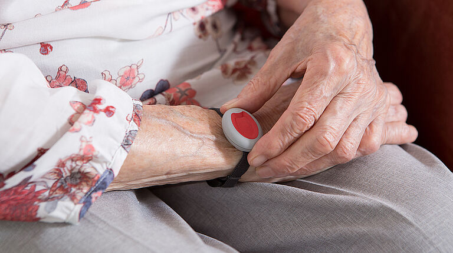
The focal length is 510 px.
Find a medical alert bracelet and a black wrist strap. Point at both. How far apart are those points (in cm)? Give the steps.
Medical alert bracelet: at (239, 139), depth ≈ 38.2 cm
Black wrist strap: at (236, 171), depth ≈ 39.5 cm
Offset across the image ≈ 2.5 cm
Depth offset = 39.5 − 38.2 = 1.3 cm
Distance = √(offset across the image² + depth offset²) = √(2.5² + 1.3²) = 2.8 cm
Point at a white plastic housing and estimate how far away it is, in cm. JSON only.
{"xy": [236, 133], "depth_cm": 38.2}
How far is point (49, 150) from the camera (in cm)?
32.3
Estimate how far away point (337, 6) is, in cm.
45.4
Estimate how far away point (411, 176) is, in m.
0.399
